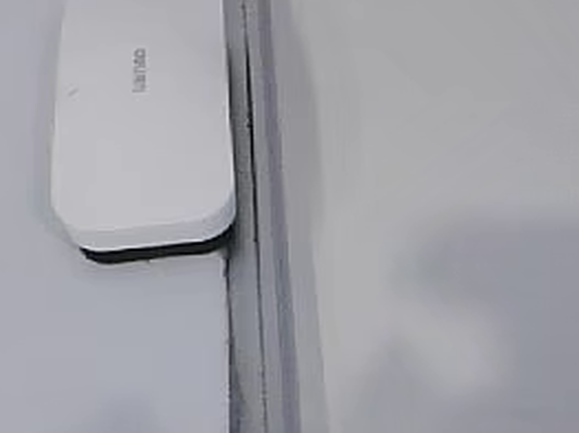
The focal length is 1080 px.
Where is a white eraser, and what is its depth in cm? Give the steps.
Pixel: (141, 148)
Endpoints: (55, 122), (229, 110)
Size in pixels = sqrt((229 - 55)^2 + (122 - 110)^2) = 174 px
Actual size ≈ 6.0 cm
Depth = focal length * actual size / size in pixels = 1080 * 6.0 / 174 = 37.2 cm
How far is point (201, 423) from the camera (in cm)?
34.4
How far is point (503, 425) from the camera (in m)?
0.35
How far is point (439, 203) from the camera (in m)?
0.41
